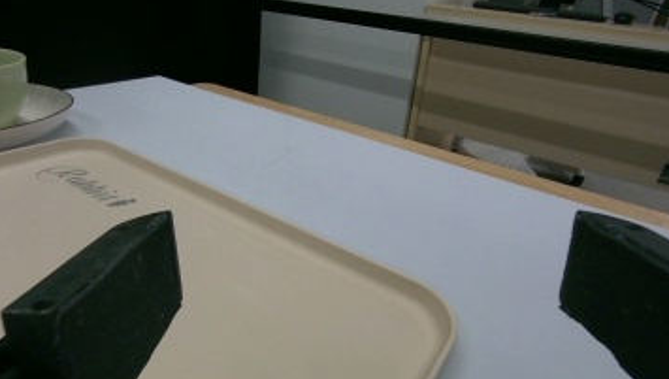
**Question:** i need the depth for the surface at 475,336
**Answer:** 0.216 m

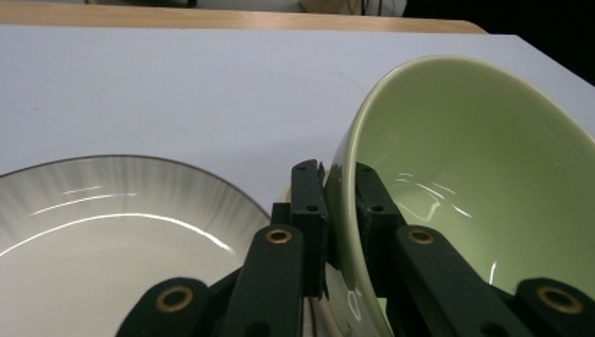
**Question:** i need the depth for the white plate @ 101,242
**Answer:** 0.160 m

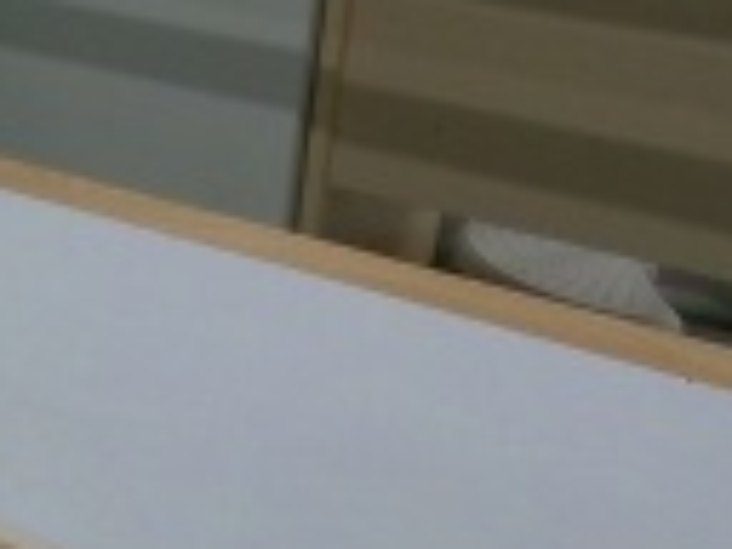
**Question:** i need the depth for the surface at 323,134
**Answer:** 1.496 m

